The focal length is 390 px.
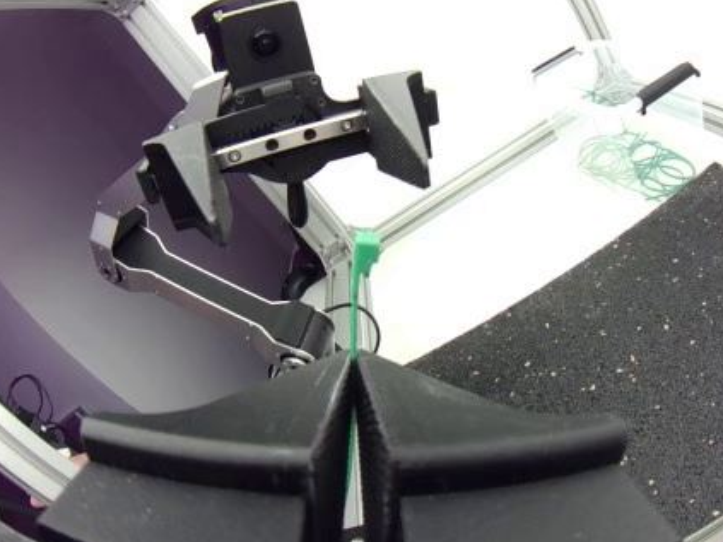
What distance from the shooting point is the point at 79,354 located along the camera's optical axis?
3.683 feet

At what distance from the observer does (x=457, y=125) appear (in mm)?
722

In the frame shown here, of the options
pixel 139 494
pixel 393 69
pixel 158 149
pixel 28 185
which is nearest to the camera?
pixel 139 494

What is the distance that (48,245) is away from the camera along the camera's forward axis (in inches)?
46.82

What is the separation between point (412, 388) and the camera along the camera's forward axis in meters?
0.07

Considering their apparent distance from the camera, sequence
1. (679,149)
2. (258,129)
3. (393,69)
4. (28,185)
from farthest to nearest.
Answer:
(28,185) → (393,69) → (679,149) → (258,129)

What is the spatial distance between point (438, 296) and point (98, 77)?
2.55 metres

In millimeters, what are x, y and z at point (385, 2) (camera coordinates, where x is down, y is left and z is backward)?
(-491, -45, -590)

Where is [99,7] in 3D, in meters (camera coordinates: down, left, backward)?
(-0.483, 0.487, -0.471)

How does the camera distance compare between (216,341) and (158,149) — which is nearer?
(158,149)

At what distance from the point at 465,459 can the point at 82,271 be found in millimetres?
1719

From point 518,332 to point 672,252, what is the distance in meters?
0.22

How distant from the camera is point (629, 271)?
377 mm

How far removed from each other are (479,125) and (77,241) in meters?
1.59

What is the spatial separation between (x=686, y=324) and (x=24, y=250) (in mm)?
1789

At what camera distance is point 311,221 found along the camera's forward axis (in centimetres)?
77.7

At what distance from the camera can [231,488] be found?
0.120 ft

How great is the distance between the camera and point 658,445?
0.766 ft

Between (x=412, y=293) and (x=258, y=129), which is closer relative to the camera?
(x=258, y=129)

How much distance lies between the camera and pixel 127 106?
2039mm

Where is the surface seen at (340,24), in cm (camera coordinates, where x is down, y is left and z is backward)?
(-45.1, 3.7, -61.0)

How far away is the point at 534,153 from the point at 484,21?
285 millimetres

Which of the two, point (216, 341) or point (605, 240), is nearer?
point (605, 240)
